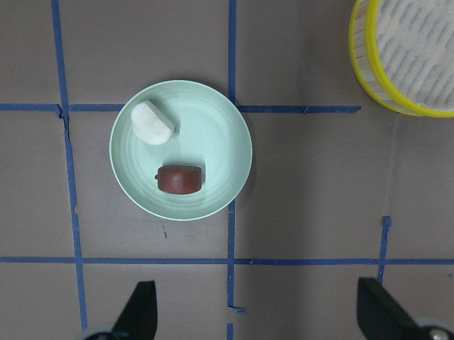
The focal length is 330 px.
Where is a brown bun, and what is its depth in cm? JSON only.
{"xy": [179, 180], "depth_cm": 45.9}
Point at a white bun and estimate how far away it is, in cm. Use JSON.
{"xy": [152, 122], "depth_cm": 45.4}
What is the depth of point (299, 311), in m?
0.541
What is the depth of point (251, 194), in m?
0.501
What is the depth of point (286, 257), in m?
0.522
